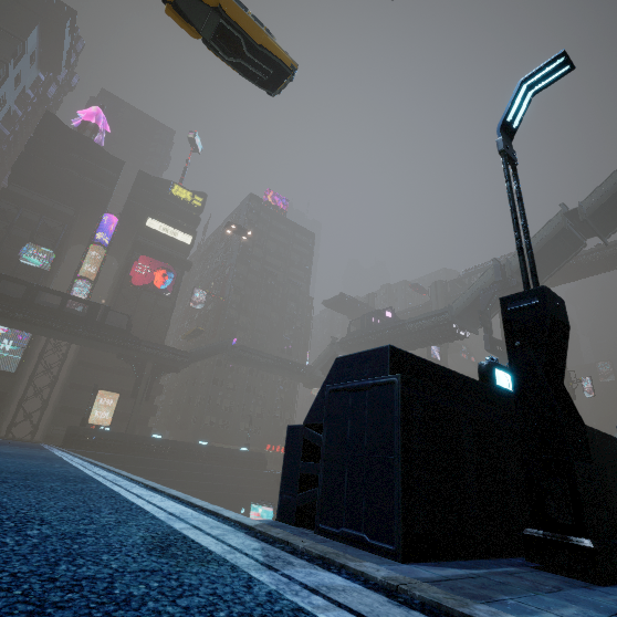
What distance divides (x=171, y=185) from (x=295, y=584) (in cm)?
6814

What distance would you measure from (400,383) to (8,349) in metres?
53.2

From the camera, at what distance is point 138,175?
58169 mm

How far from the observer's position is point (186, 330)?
246ft

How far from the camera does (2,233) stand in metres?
45.3

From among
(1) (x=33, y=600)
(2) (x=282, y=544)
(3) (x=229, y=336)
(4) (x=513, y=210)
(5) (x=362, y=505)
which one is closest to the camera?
(1) (x=33, y=600)

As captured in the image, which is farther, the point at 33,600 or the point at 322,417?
the point at 322,417

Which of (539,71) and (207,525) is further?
(539,71)

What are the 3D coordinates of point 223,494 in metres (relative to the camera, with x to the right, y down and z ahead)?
(-10.25, 22.45, 42.55)

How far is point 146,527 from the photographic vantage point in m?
3.14

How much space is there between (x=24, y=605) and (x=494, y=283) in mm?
40981

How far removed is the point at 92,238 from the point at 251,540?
2322 inches

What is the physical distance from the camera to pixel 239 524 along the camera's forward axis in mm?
3966

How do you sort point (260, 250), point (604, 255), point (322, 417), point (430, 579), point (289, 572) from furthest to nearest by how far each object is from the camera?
point (260, 250) > point (604, 255) > point (322, 417) > point (430, 579) > point (289, 572)

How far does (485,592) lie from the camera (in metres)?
2.53

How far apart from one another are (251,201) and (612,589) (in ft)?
240

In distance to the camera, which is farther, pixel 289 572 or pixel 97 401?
pixel 97 401

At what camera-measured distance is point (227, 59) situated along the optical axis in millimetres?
11961

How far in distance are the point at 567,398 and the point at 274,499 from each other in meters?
48.9

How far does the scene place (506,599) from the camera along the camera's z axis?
2.41 metres

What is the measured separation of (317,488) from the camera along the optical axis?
4122 mm

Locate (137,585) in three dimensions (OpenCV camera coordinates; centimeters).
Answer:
(-88, 142, 180)

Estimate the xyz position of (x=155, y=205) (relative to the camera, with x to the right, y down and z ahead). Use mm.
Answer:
(-25807, -17368, 58574)
